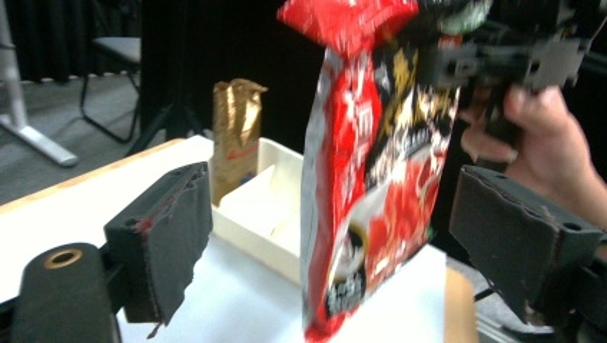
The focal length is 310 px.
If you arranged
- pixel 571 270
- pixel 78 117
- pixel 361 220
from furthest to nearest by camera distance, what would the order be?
pixel 78 117
pixel 361 220
pixel 571 270

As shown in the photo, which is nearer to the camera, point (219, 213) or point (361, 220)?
point (361, 220)

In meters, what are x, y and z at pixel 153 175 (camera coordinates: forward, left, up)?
(0.475, 0.230, -0.005)

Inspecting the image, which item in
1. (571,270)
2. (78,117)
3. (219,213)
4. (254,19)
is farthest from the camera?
(78,117)

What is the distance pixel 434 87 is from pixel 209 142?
1.572ft

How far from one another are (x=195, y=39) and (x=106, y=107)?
39.66 inches

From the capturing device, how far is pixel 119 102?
6.479 feet

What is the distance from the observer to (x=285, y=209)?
48.0 centimetres

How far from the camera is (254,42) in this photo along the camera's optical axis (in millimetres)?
1123

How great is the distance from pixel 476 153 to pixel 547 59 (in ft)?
0.28

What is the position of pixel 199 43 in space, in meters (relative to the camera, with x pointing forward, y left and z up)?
(1.236, 0.415, 0.513)

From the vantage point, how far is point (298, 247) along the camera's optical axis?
0.43 metres

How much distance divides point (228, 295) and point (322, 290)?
0.20 m

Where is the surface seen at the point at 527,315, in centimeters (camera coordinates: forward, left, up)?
(7.2, -5.2, -3.3)

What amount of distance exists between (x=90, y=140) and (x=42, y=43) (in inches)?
33.00

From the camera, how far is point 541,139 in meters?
0.23

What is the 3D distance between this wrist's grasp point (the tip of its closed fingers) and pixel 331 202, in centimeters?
5.3

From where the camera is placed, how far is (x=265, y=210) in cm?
46.2

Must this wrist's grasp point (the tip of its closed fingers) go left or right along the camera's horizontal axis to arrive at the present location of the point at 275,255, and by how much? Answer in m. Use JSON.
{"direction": "left", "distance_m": 0.042}

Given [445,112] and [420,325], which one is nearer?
[445,112]

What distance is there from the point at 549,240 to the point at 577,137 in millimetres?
227

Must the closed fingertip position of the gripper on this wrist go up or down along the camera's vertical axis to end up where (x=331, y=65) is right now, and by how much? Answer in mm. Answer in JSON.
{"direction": "up", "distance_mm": 61}

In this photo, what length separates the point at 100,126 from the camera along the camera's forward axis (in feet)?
5.42

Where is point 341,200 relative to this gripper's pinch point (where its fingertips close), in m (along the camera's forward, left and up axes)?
(0.057, -0.011, -0.008)

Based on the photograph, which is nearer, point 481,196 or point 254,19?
point 481,196

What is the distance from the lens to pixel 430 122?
215 mm

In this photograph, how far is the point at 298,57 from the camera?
1038mm
